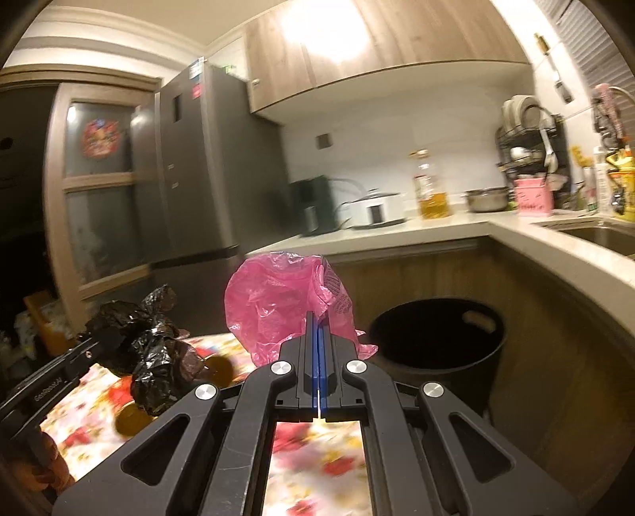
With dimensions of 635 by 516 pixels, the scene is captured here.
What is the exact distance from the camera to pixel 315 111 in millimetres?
1289

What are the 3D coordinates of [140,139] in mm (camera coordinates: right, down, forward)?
(-1028, -704, 1036)

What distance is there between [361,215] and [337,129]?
63.2 cm

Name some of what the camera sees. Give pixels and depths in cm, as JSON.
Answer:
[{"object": "black bin", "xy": [437, 337], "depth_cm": 42.0}, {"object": "pink bag", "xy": [278, 302], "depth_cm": 15.2}]

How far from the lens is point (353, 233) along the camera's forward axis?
3.213 feet

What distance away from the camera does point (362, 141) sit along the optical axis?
129.9 cm

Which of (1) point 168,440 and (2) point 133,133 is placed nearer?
(1) point 168,440

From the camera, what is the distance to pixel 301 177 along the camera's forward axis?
4.850 feet

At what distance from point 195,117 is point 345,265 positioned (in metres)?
0.92

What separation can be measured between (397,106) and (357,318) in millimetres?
1180

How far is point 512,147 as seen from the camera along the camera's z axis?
83.2cm

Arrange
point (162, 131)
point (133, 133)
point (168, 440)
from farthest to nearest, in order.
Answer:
point (133, 133), point (162, 131), point (168, 440)

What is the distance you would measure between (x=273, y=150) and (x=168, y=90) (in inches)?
29.07

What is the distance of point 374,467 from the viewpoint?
44mm

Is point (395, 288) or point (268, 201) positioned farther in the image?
point (268, 201)

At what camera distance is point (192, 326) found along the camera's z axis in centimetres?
116.4

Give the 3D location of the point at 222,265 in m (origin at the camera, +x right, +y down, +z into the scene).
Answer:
(-0.387, 0.025, 0.971)

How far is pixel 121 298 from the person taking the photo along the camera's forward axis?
3.562 ft
